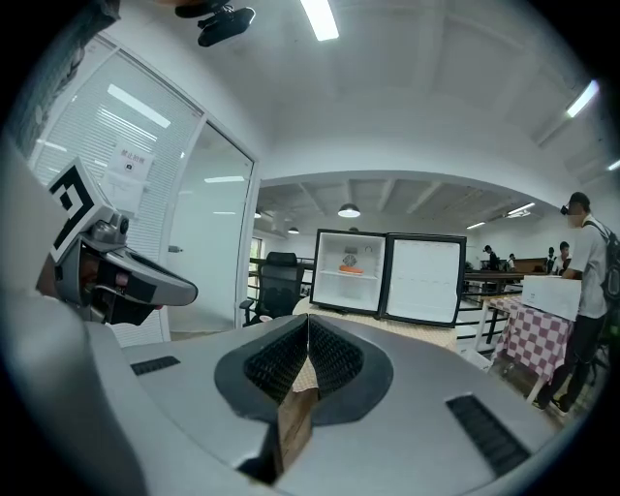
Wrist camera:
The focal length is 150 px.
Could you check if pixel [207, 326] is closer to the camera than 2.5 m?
yep

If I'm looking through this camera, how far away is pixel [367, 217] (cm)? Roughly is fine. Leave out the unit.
397

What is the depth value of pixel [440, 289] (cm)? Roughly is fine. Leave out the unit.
55

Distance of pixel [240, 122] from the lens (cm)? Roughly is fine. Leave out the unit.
146

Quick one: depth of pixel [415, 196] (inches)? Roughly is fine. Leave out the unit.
123

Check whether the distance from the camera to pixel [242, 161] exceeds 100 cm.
yep

